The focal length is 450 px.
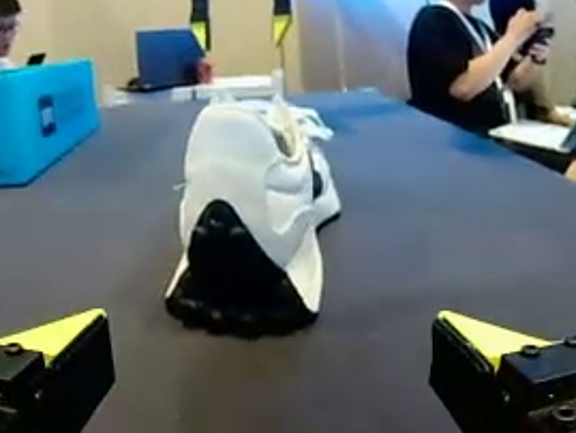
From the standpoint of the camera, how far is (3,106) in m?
0.459

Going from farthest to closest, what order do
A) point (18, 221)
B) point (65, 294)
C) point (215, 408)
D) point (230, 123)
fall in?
point (18, 221) > point (65, 294) > point (230, 123) > point (215, 408)

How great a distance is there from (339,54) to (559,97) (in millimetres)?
1424

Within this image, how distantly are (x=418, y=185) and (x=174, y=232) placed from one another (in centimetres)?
25.4

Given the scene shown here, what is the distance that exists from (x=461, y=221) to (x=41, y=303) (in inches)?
13.21

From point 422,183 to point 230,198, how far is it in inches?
11.92

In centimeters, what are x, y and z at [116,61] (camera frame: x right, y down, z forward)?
(-103.0, -90.6, 245.7)

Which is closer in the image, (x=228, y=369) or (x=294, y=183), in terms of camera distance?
(x=228, y=369)

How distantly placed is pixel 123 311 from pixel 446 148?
0.483m

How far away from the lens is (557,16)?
84.38 inches

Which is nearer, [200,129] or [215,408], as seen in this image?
[215,408]

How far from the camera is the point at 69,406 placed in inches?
3.29

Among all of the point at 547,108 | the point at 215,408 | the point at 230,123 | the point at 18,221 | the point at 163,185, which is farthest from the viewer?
the point at 547,108

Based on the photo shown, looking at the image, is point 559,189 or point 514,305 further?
point 559,189

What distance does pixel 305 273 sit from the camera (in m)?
0.261

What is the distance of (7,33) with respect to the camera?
4.519ft

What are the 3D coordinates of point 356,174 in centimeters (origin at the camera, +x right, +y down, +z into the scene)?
(7.8, -4.6, 50.9)

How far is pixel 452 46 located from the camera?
1.310m

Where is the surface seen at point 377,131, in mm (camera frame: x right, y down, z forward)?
(145, -134, 711)

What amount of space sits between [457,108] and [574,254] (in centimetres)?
119.6

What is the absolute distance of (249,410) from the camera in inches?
7.72

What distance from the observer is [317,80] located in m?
2.341

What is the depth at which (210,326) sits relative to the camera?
25.3 centimetres
